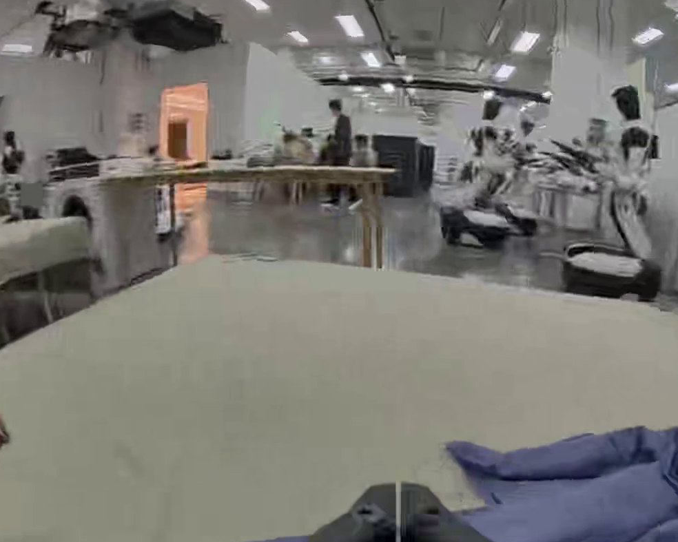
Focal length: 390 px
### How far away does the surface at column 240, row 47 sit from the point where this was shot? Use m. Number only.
6.375

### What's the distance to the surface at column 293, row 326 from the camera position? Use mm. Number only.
772

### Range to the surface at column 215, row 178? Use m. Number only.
2.055

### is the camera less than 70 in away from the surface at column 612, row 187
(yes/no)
no

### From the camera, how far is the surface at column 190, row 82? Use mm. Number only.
6791

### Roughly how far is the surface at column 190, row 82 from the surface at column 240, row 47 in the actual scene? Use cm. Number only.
118.7

